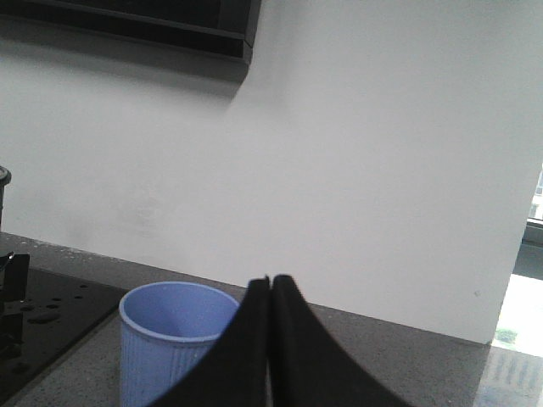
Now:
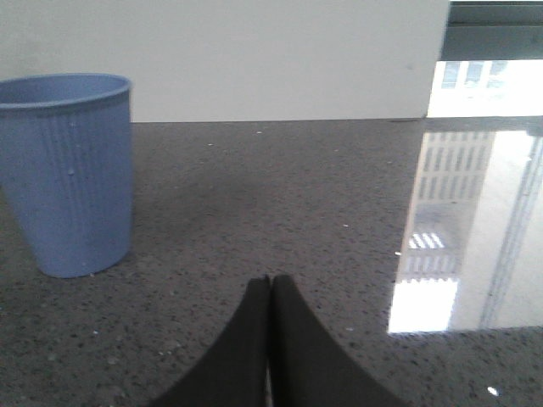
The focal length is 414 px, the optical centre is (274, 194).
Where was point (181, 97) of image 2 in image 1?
[261, 270]
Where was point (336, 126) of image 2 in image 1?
[398, 334]
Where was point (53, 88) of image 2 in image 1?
[179, 292]
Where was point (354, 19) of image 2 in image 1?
[429, 241]
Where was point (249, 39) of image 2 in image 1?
[331, 236]
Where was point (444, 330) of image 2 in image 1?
out of view
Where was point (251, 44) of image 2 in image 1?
[333, 241]
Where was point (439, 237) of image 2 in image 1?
out of view
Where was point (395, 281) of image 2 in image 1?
out of view
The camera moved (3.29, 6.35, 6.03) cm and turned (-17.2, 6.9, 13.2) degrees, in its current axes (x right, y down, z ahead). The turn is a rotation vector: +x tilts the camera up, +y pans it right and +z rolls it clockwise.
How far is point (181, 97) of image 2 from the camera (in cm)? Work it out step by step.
In image 1: (261, 270)
Lens distortion: small
With the camera's turn undone = (261, 270) rotated by (17.2, -6.9, -13.2) degrees = (215, 152)
Shift in y = 152 - 97 = 55 px
Pixels from centre = 152 - 194 = -42 px
Depth = (focal length * move down - pixels from centre * move ahead) / shift = (414 * 6.35 - (-42) * 6.03) / 55 = (2628.9 - (-253.26)) / 55 = 2882.16 / 55 = 52.4 cm
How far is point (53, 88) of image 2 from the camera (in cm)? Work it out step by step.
In image 1: (179, 292)
Lens distortion: small
With the camera's turn undone = (179, 292) rotated by (17.2, -6.9, -13.2) degrees = (140, 193)
Shift in y = 193 - 88 = 105 px
Pixels from centre = 193 - 194 = -1 px
Depth = (focal length * move down - pixels from centre * move ahead) / shift = (414 * 6.35 - (-1) * 6.03) / 105 = (2628.9 - (-6.03)) / 105 = 2634.93 / 105 = 25.1 cm
